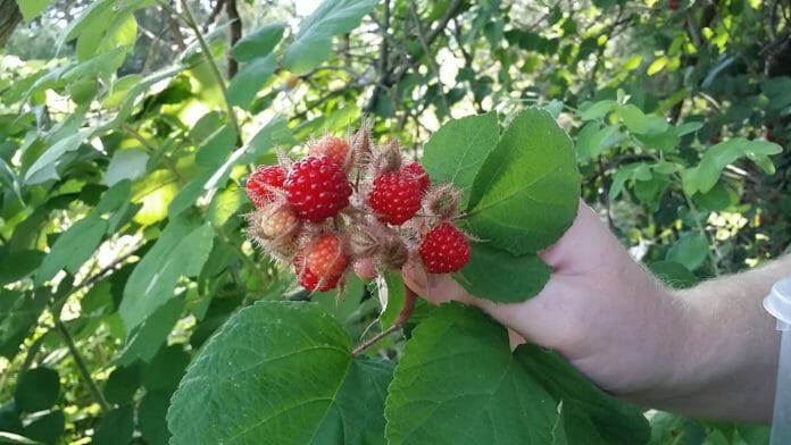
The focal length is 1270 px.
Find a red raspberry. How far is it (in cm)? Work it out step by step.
Pixel: (317, 189)
Opposite edges: (293, 166), (340, 210)
Apparent size = sqrt((340 - 293)^2 + (210 - 166)^2) = 64 px
Real size ≈ 1.4 cm
Depth = focal length * real size / apparent size = 1270 * 1.4 / 64 = 27.8 cm
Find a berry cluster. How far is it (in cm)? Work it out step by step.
Pixel: (354, 211)
Opposite edges: (251, 200), (465, 236)
Apparent size = sqrt((465 - 251)^2 + (236 - 200)^2) = 217 px
Real size ≈ 5.0 cm
Depth = focal length * real size / apparent size = 1270 * 5.0 / 217 = 29.3 cm
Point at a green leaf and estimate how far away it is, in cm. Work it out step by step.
Pixel: (526, 186)
Opposite edges: (507, 250), (548, 114)
Apparent size = sqrt((548 - 507)^2 + (250 - 114)^2) = 142 px
Real size ≈ 3.4 cm
Depth = focal length * real size / apparent size = 1270 * 3.4 / 142 = 30.4 cm
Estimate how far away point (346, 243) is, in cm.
28.8
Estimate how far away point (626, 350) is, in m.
0.329
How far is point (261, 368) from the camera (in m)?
0.296
